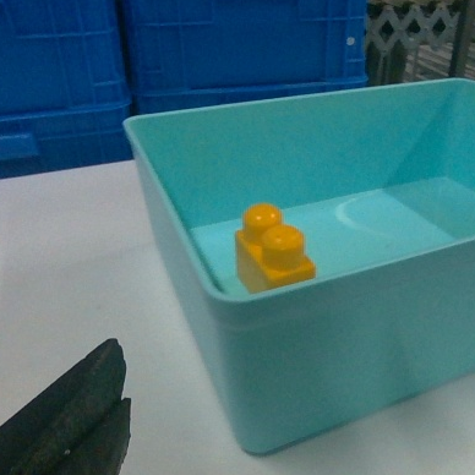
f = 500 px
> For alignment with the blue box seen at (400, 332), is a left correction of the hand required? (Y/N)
N.
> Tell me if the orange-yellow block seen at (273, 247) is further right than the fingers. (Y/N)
N.
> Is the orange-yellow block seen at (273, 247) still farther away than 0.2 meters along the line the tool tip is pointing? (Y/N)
N.
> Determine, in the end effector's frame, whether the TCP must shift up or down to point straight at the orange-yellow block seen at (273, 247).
down
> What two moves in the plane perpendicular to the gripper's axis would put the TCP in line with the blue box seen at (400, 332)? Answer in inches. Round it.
2 to the right, then 3 down
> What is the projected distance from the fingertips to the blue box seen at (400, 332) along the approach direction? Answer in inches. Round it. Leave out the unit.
4
